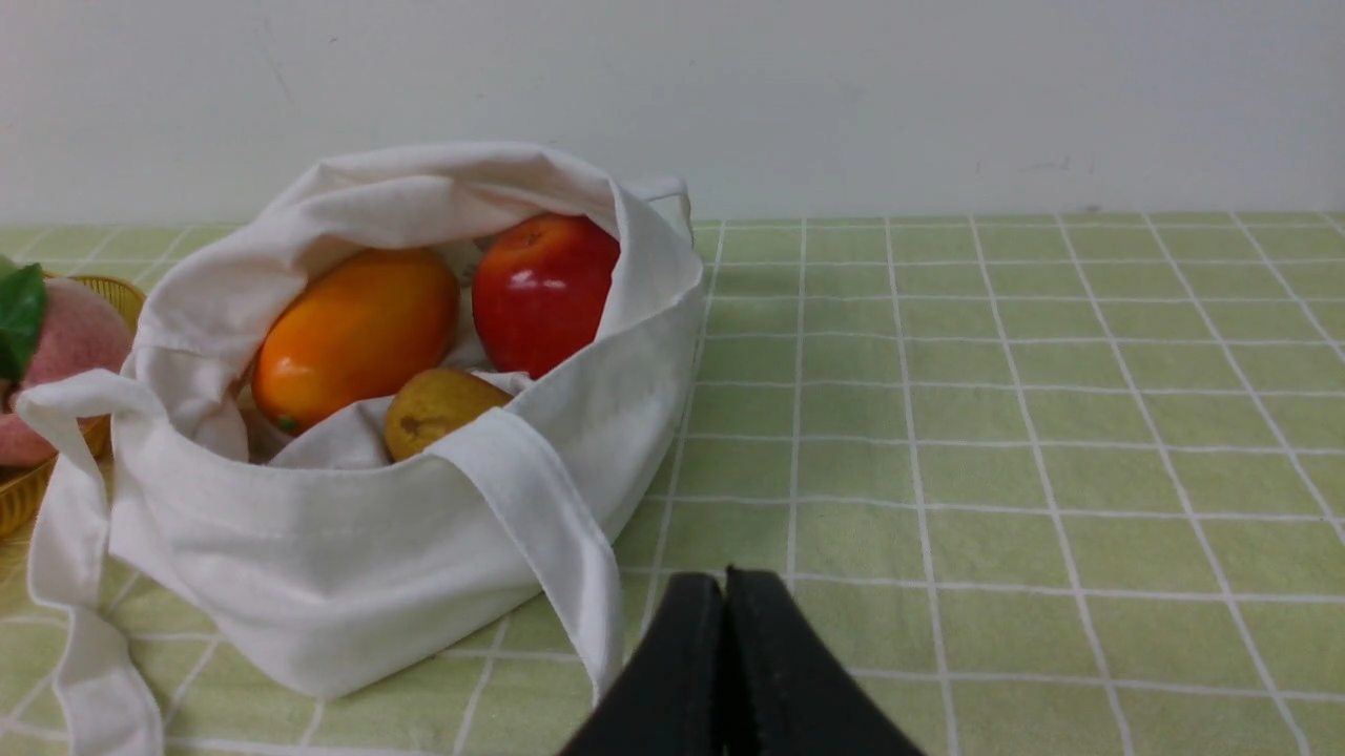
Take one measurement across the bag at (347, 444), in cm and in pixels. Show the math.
True span ≈ 22.0 cm
Endpoints: (54, 475), (684, 409)
Span in pixels = √((684 − 54)² + (475 − 409)²) = 633 px
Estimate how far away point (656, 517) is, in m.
0.362
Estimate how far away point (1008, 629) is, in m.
0.308
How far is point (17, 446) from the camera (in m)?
0.373
